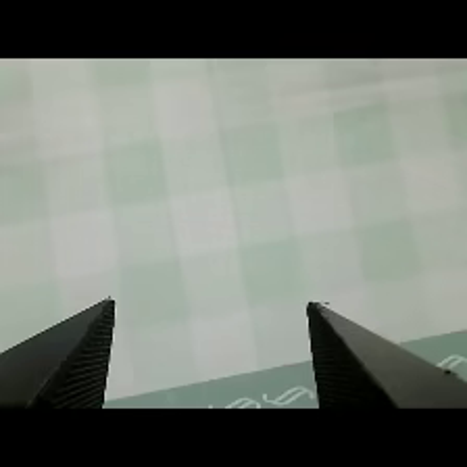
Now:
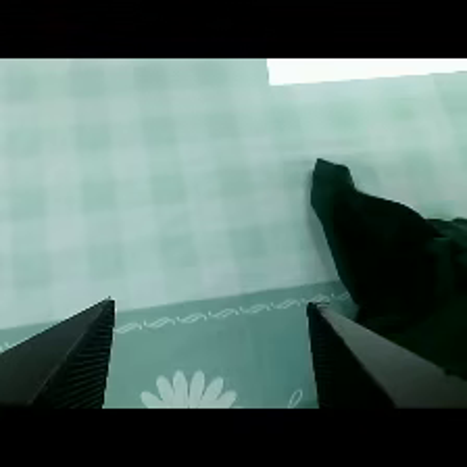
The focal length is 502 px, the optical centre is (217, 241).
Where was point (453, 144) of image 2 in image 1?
out of view
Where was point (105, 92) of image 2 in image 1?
out of view
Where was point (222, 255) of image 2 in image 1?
[227, 296]
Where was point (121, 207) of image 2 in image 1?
[55, 216]
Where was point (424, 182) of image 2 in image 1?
out of view
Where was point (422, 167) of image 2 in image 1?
out of view
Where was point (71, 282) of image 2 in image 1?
out of view
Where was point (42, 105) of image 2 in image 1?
out of view
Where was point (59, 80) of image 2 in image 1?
out of view
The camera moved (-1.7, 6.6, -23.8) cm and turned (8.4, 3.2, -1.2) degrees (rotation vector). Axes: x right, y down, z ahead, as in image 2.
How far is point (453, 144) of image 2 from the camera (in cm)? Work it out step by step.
Same point in image 1: out of view, so can't triangulate
Estimated depth ≈ 63.1 cm
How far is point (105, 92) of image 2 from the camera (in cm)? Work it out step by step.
Same point in image 1: out of view, so can't triangulate
Estimated depth ≈ 60.1 cm
